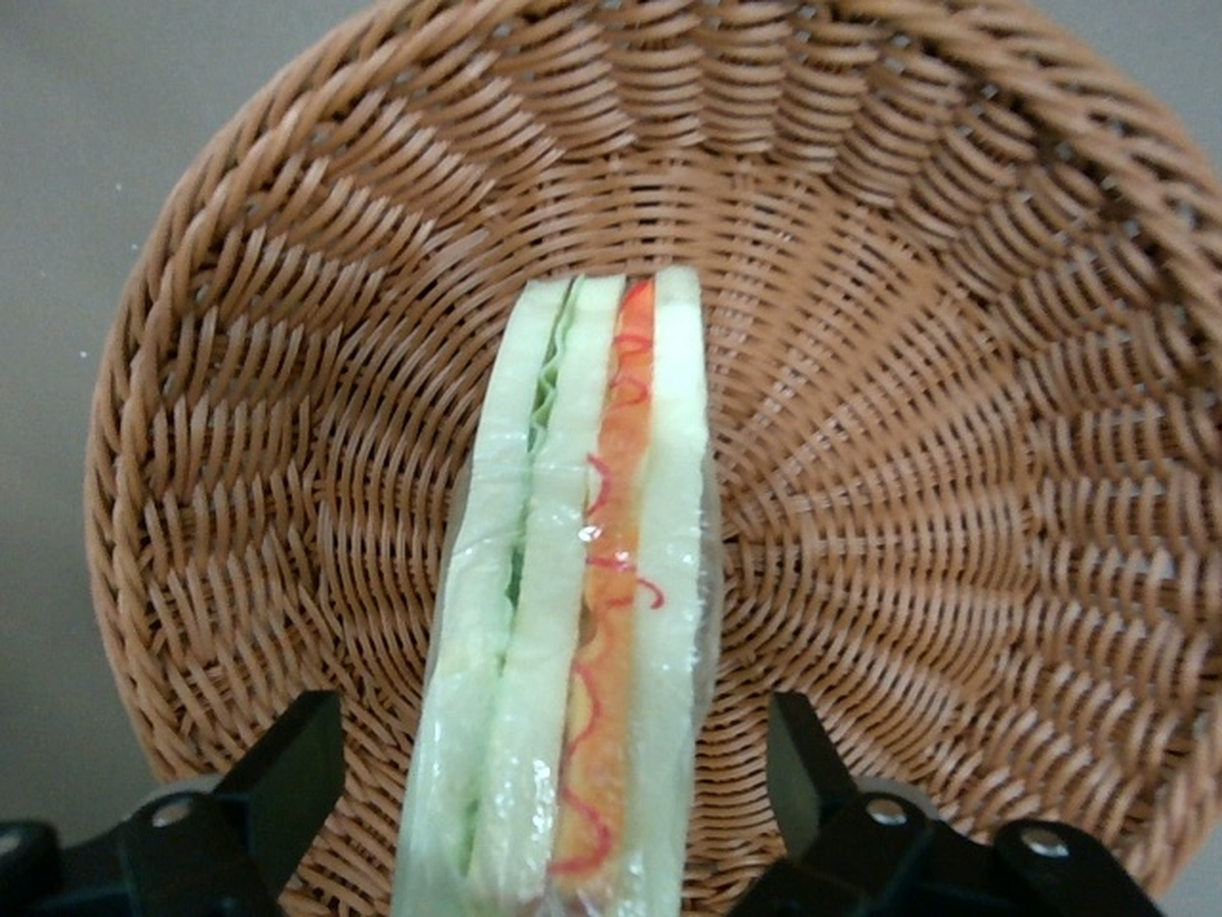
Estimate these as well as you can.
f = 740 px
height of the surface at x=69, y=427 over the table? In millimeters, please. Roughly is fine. 0
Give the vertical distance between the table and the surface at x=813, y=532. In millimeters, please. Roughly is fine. 17
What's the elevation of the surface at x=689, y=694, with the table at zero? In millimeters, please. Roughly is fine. 104
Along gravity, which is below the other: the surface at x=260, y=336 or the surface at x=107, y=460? surface at x=260, y=336
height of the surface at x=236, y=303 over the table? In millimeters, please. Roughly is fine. 42
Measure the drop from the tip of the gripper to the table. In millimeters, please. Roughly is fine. 78
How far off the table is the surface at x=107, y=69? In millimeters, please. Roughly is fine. 0
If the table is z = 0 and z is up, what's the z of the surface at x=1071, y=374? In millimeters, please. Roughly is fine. 29
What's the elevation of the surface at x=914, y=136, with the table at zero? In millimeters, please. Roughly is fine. 39
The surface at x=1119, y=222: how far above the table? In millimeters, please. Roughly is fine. 55
